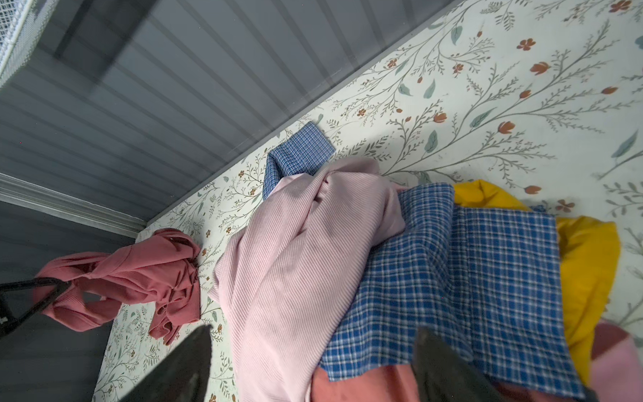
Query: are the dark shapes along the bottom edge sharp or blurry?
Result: they look blurry and out of focus.
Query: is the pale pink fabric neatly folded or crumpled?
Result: it's crumpled and loosely heaped.
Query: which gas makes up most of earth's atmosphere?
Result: nitrogen
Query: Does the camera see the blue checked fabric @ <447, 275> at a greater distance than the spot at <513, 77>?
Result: no
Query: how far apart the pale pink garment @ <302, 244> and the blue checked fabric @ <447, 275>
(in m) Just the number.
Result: 0.10
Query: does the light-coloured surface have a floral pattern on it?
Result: yes, it does
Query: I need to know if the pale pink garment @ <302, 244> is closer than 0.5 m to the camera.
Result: yes
